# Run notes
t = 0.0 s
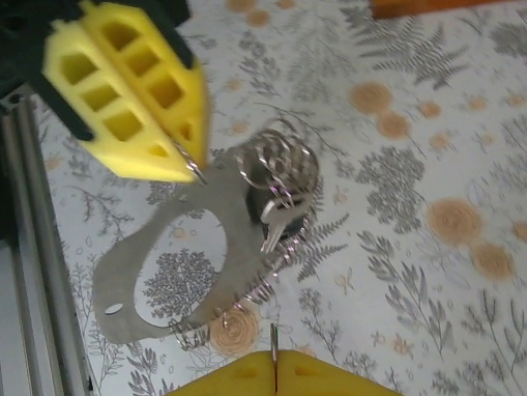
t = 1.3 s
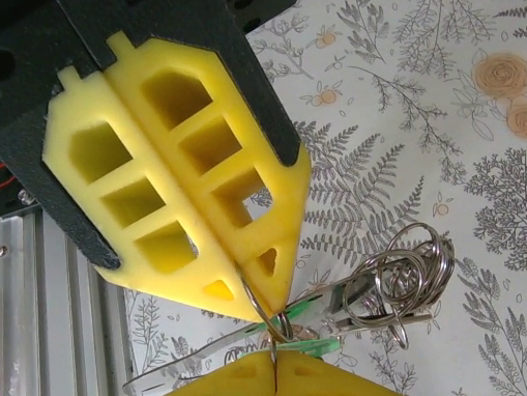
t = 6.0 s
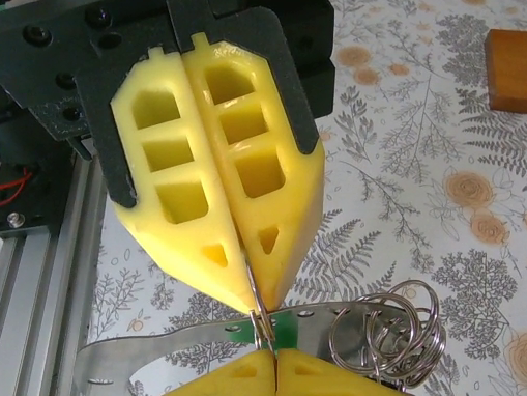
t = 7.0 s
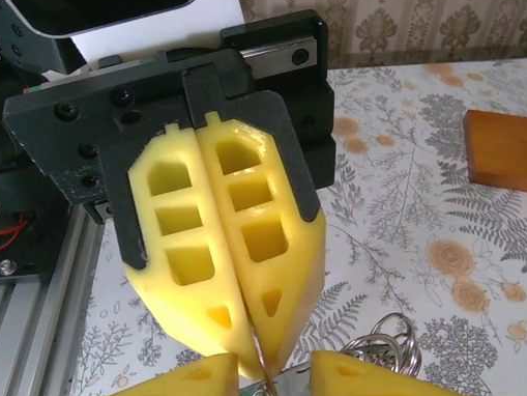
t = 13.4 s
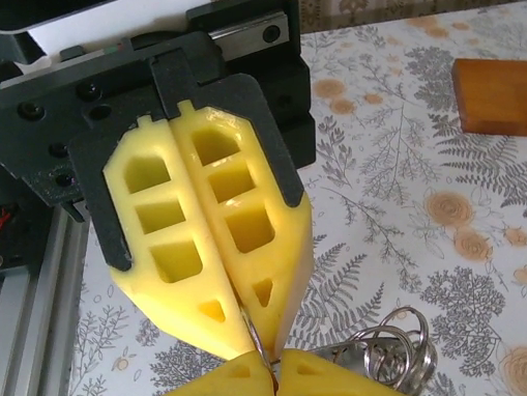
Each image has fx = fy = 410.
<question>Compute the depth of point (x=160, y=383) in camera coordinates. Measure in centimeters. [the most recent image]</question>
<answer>27.0 cm</answer>
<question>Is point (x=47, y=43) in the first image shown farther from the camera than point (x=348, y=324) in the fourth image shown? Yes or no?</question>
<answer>no</answer>
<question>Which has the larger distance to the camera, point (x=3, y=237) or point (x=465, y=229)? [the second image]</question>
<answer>point (x=3, y=237)</answer>
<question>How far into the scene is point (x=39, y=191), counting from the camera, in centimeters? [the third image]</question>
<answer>37.3 cm</answer>
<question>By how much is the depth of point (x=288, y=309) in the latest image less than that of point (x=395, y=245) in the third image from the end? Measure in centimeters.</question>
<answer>22.3 cm</answer>
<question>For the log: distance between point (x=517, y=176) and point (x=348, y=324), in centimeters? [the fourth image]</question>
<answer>25.1 cm</answer>
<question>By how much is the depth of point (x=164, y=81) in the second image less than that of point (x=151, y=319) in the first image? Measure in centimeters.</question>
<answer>23.7 cm</answer>
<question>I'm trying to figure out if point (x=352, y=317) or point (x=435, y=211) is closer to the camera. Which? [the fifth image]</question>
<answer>point (x=352, y=317)</answer>
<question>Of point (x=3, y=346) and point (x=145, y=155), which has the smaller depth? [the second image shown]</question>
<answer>point (x=145, y=155)</answer>
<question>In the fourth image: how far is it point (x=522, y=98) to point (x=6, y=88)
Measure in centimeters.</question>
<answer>60.3 cm</answer>
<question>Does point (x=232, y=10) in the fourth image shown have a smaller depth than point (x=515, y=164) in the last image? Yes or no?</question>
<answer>yes</answer>
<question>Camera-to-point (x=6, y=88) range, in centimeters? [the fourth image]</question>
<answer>31.7 cm</answer>
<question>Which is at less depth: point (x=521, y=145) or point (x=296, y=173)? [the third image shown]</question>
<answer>point (x=296, y=173)</answer>
